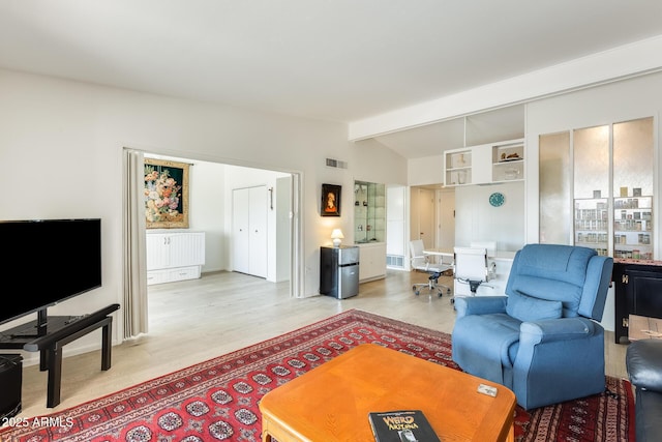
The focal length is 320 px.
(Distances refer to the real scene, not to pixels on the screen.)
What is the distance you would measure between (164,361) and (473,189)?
6.19 meters

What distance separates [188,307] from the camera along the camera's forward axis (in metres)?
4.56

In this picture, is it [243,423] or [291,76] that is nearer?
[243,423]

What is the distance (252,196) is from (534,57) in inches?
209

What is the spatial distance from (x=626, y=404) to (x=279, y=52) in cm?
378

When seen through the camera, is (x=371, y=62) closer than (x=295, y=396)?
No

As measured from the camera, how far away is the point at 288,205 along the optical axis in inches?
258

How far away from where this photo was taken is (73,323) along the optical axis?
2.47m

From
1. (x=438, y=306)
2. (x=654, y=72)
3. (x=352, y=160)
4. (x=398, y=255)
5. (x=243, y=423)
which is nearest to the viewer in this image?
(x=243, y=423)

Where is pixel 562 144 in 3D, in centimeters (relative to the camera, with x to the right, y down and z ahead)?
(276, -91, 384)

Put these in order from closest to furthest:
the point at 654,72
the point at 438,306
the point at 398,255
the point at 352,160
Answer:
the point at 654,72
the point at 438,306
the point at 352,160
the point at 398,255

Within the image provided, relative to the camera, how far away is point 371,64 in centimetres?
323

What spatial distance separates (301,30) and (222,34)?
63 cm

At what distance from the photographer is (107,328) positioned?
2.76 m

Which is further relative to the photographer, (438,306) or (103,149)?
(438,306)

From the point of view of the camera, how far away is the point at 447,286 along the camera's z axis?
596 centimetres

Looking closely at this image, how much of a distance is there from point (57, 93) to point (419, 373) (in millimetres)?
3884

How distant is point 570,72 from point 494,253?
2.27m

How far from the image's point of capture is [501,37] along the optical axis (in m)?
2.79

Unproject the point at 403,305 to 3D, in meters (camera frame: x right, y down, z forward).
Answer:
(1.07, 1.24, 4.70)

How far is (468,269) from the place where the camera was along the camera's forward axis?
14.2ft

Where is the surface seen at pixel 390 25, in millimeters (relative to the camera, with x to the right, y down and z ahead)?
(472, -1553, 2551)

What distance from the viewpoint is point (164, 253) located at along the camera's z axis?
20.3 ft
